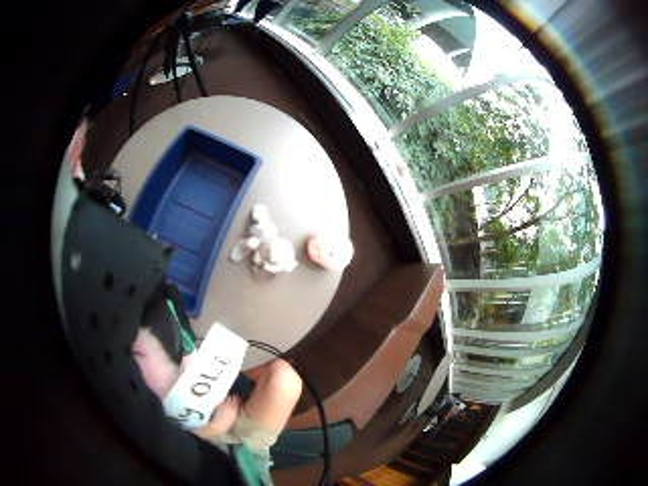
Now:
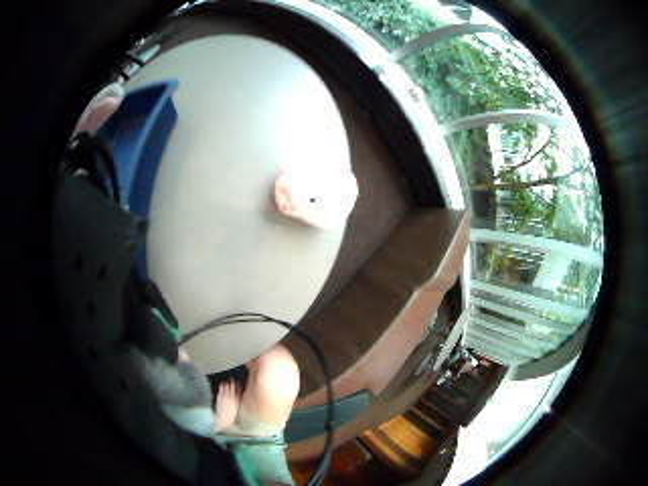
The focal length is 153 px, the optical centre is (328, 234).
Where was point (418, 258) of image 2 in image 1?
[396, 303]
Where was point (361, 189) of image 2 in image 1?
[352, 245]
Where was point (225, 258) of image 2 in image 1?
[270, 281]
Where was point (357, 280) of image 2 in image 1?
[344, 321]
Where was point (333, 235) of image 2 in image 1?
[335, 277]
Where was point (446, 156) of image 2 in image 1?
[425, 221]
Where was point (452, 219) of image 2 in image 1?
[428, 270]
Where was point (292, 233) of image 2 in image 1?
[312, 272]
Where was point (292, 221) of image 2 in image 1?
[313, 265]
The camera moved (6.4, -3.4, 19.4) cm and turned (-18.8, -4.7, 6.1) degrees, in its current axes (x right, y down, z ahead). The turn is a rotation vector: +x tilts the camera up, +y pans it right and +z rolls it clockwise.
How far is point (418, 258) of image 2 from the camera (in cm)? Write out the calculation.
Same point in image 1: (396, 303)
Lens distortion: too large to triangulate
Depth ≈ 75.3 cm
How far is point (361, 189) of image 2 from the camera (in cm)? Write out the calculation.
Same point in image 1: (352, 245)
Lens distortion: small
Without the rotation = (352, 245) rotated by (18.8, 4.7, -6.1) degrees = (365, 190)
Shift in x = 365 - 361 = 4 px, too small to triangulate
Depth ≈ 92.3 cm
